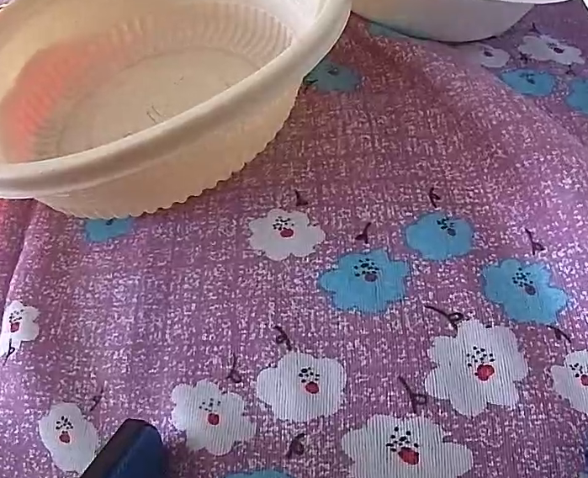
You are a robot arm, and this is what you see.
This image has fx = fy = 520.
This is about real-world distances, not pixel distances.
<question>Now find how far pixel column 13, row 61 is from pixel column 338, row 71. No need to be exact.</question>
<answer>I get 129 millimetres.</answer>
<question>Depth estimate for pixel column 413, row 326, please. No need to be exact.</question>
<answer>That's 123 millimetres.</answer>
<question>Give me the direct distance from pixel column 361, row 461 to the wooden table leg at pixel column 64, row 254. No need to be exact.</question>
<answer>I can't see the wooden table leg here.</answer>
